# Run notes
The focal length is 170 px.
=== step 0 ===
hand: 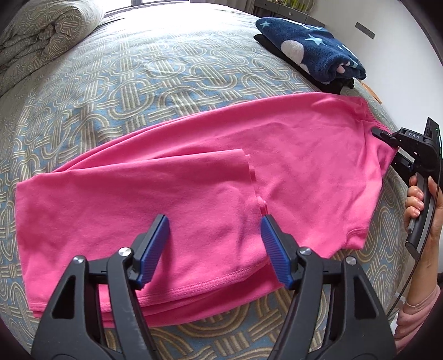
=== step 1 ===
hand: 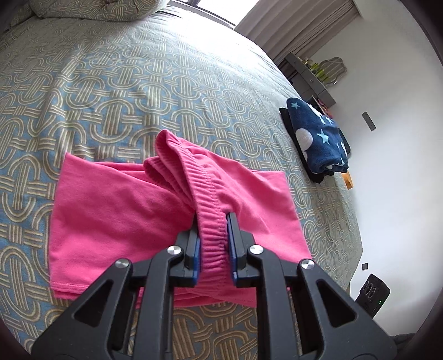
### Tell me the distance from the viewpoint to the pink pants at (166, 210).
15.6cm.

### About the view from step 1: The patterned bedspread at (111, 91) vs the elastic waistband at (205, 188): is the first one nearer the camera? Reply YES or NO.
NO.

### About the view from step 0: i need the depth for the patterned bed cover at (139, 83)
20.4cm.

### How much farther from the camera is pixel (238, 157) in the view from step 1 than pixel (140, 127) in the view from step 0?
13.2cm.

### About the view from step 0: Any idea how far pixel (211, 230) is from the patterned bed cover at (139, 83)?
22.2cm.

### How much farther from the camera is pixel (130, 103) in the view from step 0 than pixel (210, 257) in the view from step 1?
9.0cm.

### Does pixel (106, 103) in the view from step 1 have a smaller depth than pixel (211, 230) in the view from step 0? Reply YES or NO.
NO.

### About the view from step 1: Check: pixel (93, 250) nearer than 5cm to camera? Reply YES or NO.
NO.

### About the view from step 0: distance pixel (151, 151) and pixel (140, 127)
4.1cm.

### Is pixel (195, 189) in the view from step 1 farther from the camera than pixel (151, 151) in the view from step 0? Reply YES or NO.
NO.

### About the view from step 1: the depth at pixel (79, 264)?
10.1cm.

